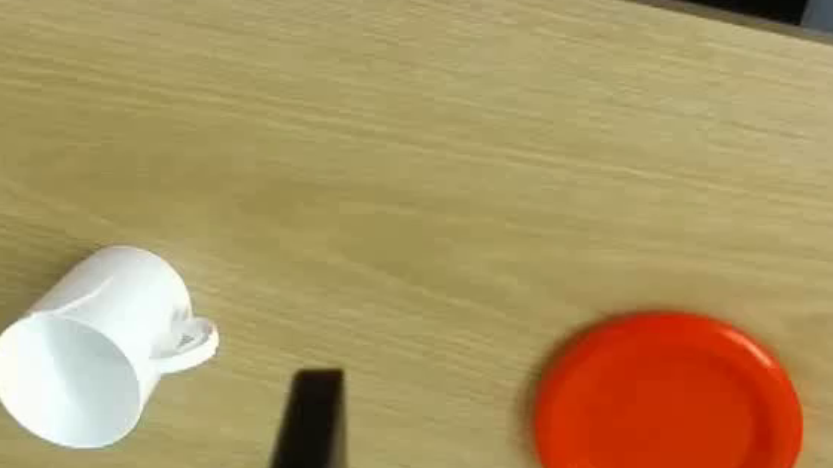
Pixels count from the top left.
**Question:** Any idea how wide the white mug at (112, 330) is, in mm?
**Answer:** 67 mm

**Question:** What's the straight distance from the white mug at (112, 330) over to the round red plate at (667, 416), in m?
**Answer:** 0.277 m

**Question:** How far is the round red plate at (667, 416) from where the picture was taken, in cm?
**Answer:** 56.0 cm

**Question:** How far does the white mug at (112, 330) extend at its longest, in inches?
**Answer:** 4.0 in

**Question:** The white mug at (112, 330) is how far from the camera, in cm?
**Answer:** 49.7 cm

